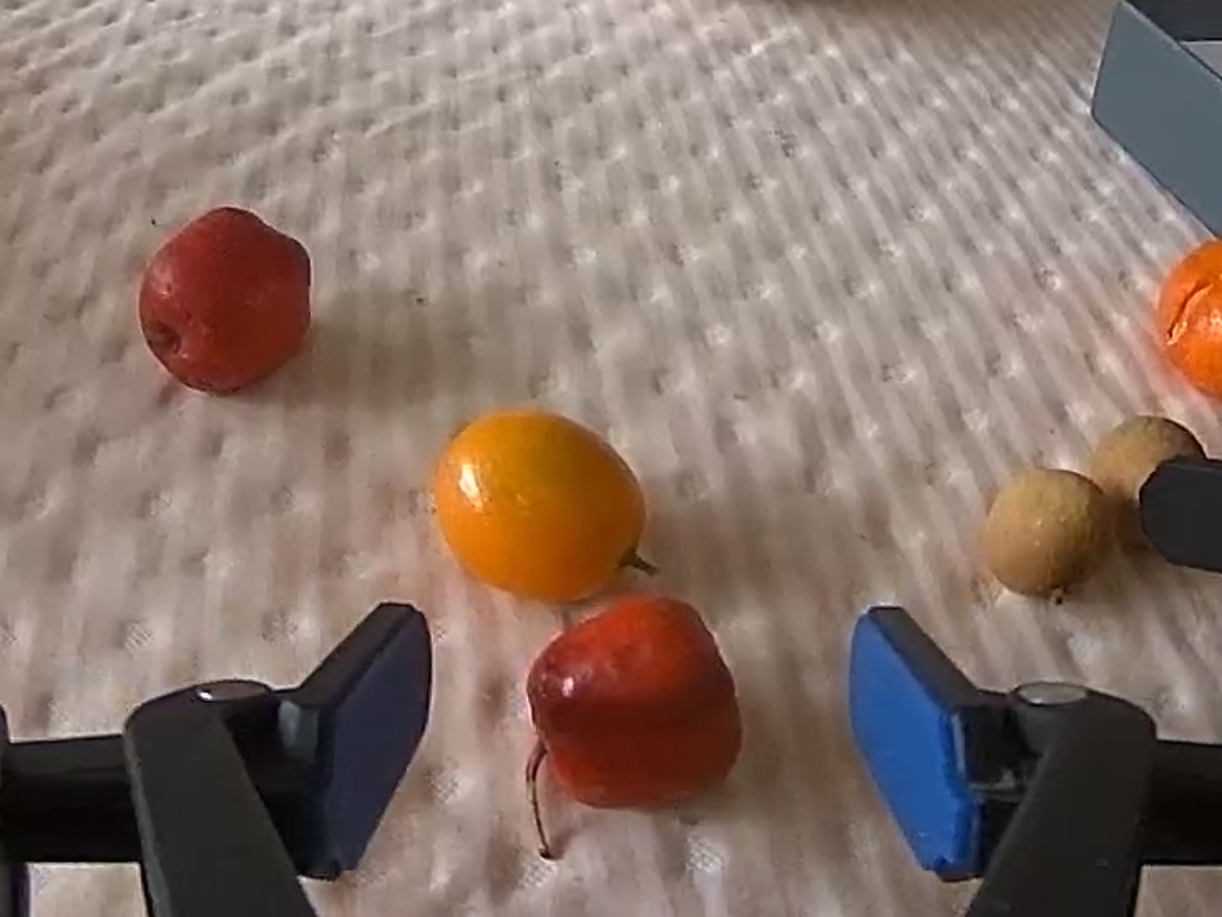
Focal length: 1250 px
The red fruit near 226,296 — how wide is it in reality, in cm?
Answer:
3.6 centimeters
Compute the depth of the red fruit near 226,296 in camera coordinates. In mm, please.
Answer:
232 millimeters
